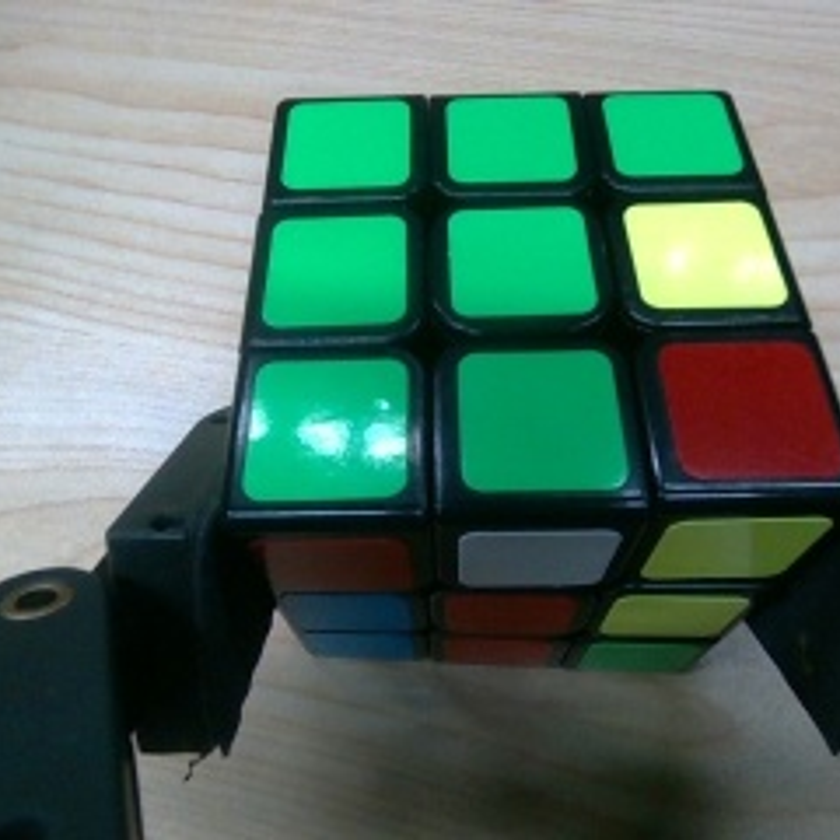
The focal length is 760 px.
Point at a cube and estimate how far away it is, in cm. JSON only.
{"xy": [544, 467], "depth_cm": 6.3}
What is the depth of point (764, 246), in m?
0.072
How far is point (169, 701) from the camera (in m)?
0.070
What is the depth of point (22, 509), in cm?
12.9
